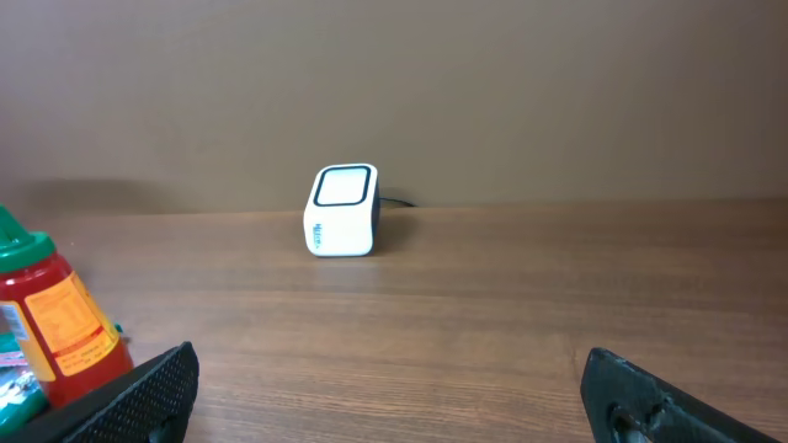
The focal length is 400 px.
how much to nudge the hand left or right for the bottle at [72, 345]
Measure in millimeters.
243 mm left
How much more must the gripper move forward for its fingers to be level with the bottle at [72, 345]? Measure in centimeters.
16 cm
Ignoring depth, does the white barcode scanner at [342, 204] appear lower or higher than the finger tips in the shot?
higher
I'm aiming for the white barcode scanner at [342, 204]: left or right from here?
left
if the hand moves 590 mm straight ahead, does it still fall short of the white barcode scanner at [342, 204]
no
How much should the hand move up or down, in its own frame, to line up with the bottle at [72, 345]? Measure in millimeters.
140 mm down
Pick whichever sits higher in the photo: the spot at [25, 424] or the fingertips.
the fingertips
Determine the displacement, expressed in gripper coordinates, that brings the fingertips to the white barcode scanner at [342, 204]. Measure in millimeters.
64 mm left, 125 mm down and 405 mm forward
